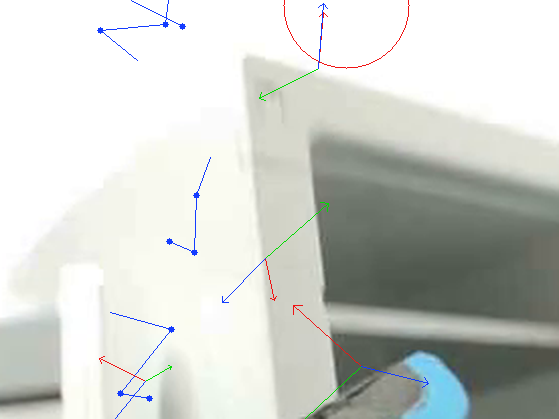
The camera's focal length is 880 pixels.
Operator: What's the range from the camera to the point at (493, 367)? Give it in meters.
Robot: approximately 0.624 meters
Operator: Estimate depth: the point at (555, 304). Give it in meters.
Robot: approximately 0.571 meters
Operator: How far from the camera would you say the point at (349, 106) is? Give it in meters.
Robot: approximately 0.424 meters
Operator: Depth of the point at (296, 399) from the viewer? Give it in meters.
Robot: approximately 0.351 meters
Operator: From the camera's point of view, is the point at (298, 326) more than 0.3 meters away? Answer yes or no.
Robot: yes
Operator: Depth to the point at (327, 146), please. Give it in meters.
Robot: approximately 0.417 meters
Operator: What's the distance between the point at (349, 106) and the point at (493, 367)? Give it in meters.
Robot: approximately 0.285 meters
